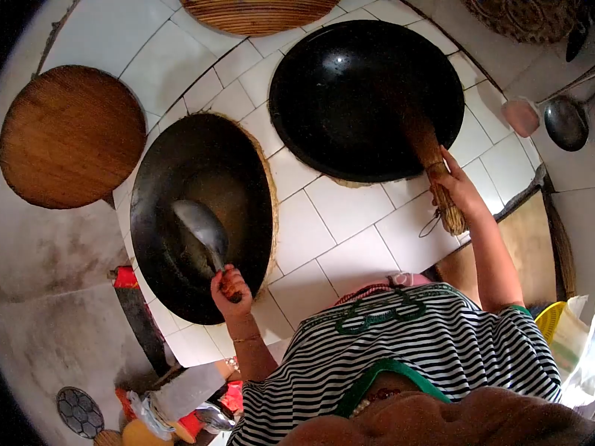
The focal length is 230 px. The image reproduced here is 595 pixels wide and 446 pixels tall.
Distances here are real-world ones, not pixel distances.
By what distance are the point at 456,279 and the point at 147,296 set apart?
3.321 feet

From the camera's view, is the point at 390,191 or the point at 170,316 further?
the point at 170,316

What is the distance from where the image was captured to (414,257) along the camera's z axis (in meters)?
0.449

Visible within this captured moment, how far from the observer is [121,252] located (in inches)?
58.51

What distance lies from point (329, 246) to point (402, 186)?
20.8cm

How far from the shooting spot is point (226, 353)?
0.631 metres

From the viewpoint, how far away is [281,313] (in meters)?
0.551

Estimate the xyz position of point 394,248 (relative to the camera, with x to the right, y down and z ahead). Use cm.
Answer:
(20.9, 5.5, 46.2)

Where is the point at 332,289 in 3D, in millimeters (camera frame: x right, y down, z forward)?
(80, 154, 514)

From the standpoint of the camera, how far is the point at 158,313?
2.378 ft

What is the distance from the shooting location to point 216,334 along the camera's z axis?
0.642 m

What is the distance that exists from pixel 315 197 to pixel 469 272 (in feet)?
1.294

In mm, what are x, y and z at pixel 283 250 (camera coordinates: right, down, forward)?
(-33, 65, 543)

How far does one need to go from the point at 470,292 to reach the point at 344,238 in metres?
0.328

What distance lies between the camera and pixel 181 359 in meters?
0.714

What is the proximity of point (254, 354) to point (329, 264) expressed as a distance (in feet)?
0.870

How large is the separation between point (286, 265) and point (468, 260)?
42.5 cm

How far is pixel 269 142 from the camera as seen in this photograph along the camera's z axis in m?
0.540

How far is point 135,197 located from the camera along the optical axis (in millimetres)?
716
